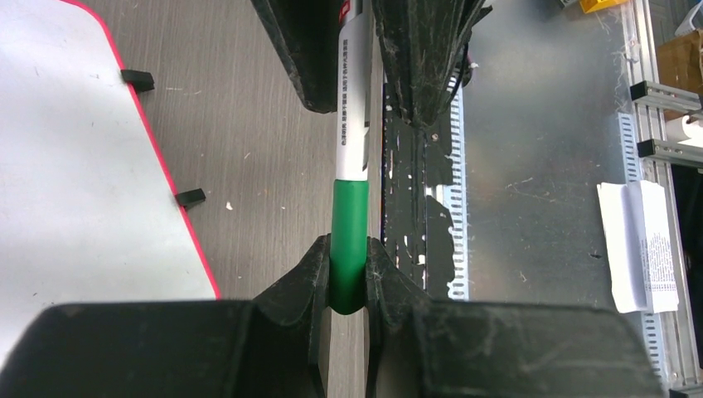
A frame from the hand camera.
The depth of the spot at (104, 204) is 30.7 cm.
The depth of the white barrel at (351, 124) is 10.6 cm.
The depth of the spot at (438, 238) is 49.3 cm.
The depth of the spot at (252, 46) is 45.9 cm.
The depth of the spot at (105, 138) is 33.0 cm.
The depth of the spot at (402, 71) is 9.0 cm.
